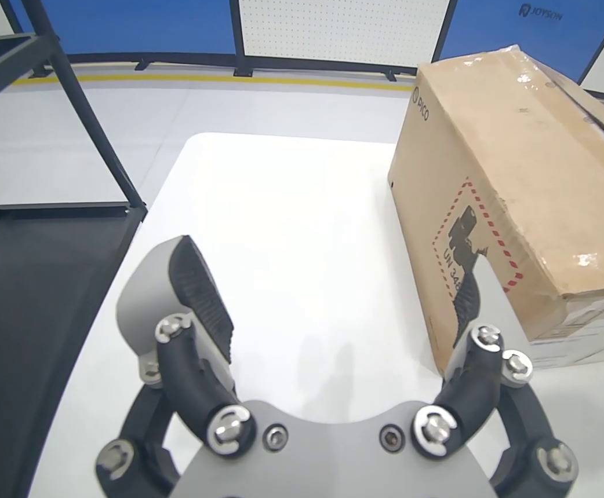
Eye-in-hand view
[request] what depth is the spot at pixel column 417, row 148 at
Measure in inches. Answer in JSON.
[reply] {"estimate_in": 11.7}
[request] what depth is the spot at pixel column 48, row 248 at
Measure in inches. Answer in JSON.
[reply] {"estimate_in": 24.0}
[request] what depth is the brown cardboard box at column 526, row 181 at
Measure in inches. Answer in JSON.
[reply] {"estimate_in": 6.7}
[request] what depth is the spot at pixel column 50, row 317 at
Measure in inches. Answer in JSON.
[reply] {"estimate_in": 20.5}
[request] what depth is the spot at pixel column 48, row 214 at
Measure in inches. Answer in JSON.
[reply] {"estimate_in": 25.8}
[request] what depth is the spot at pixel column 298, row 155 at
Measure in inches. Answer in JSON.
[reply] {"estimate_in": 18.3}
